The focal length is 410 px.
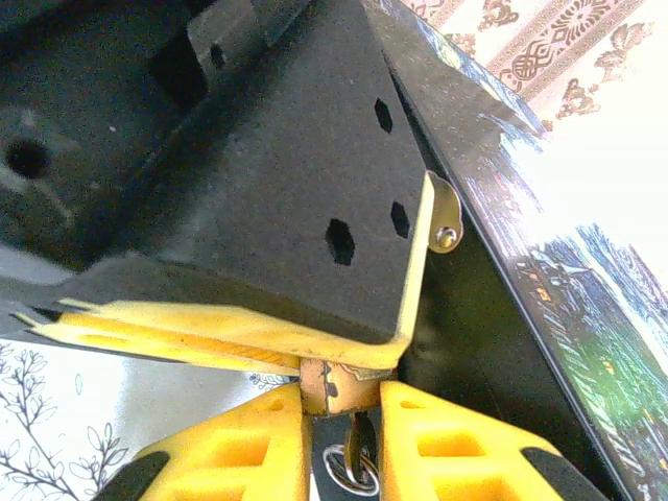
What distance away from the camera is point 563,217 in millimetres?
161

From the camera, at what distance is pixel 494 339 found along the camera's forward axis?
0.302 ft

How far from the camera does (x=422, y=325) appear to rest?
10.5 centimetres

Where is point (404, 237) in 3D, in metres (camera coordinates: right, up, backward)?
(0.011, 0.002, -0.064)

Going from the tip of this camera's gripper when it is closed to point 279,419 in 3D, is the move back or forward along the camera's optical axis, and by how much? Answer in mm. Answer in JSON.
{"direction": "back", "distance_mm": 20}

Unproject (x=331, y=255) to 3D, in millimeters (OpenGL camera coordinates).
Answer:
(-1, -1, -48)

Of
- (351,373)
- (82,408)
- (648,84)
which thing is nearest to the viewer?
(351,373)

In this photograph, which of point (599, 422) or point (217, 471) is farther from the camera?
point (599, 422)

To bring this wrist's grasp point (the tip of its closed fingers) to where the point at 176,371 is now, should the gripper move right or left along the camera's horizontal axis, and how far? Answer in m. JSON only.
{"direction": "left", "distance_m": 0.050}

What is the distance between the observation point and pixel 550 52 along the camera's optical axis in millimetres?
461

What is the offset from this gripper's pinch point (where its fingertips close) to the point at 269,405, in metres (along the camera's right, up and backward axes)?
(-0.014, 0.005, 0.014)

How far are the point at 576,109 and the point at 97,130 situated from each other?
1.802ft

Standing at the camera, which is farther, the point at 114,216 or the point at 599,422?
the point at 599,422

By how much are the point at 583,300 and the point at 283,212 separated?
4.48 inches

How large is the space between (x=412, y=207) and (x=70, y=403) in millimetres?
100

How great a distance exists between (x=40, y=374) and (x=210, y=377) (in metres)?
0.045

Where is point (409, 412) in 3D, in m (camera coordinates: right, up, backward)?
(0.013, -0.030, -0.075)

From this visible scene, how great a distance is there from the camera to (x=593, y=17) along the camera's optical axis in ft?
1.415

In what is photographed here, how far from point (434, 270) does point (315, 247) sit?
6.4 cm

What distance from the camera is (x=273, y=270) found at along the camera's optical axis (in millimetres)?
41

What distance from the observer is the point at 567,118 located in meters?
0.477

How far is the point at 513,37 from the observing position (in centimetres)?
47.2

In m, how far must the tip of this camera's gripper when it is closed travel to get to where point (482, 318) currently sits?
0.038

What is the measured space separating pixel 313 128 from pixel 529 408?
0.074 m

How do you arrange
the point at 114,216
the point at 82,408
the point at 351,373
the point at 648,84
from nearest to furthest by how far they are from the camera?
the point at 114,216, the point at 351,373, the point at 82,408, the point at 648,84

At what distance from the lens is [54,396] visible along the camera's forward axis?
0.102 m

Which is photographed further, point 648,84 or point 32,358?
point 648,84
